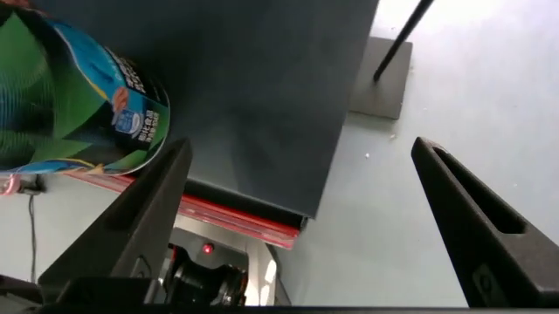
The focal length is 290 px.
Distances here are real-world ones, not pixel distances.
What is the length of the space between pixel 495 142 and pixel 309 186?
1.212 m

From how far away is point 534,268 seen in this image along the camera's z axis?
70 mm

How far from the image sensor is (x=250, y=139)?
0.173 meters

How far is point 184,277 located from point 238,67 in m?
0.820

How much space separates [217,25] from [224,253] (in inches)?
29.74

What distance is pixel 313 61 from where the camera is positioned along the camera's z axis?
0.574ft

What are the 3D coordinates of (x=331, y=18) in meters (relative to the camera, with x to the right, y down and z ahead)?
(0.032, -0.086, 0.175)

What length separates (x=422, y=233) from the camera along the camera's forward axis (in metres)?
1.078

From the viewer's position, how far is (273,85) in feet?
0.575

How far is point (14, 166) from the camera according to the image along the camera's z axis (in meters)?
0.111

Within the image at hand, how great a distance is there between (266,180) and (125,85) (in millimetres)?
90

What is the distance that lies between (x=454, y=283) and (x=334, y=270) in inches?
17.44

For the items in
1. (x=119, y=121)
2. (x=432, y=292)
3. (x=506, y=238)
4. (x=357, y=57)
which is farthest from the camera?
(x=432, y=292)

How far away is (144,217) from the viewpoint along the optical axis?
0.267 ft

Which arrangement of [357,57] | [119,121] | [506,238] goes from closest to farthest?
[506,238]
[119,121]
[357,57]

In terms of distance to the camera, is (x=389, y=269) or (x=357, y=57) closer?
(x=357, y=57)

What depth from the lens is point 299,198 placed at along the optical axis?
0.169m

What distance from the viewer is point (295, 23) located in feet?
0.585

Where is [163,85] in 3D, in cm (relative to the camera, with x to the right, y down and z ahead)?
(-7.3, -4.7, 18.2)

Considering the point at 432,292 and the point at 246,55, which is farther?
the point at 432,292

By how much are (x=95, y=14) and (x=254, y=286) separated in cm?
81.2

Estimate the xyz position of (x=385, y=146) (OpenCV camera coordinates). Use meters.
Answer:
(0.409, -0.046, 1.103)

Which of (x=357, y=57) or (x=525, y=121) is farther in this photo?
(x=525, y=121)
